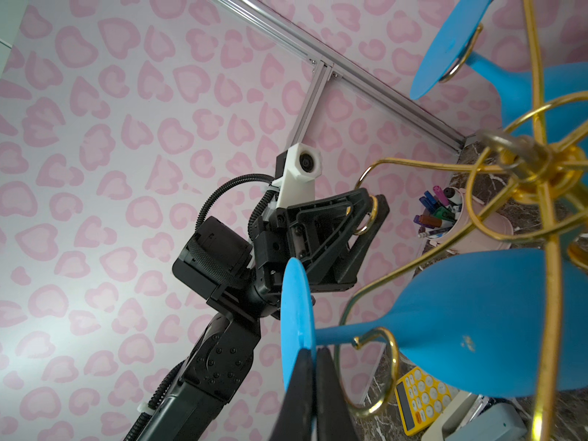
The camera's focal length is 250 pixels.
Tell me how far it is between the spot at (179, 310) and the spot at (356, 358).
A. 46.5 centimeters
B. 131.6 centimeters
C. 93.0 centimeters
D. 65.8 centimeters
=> A. 46.5 centimeters
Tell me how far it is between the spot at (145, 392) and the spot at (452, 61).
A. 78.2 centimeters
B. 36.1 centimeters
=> A. 78.2 centimeters
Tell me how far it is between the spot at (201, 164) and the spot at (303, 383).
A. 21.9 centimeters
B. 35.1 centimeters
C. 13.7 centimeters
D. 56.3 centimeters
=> D. 56.3 centimeters
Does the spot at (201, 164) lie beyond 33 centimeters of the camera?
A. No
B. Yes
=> B. Yes
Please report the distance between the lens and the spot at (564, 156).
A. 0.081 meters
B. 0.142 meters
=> A. 0.081 meters
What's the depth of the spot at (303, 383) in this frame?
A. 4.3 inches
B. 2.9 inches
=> B. 2.9 inches
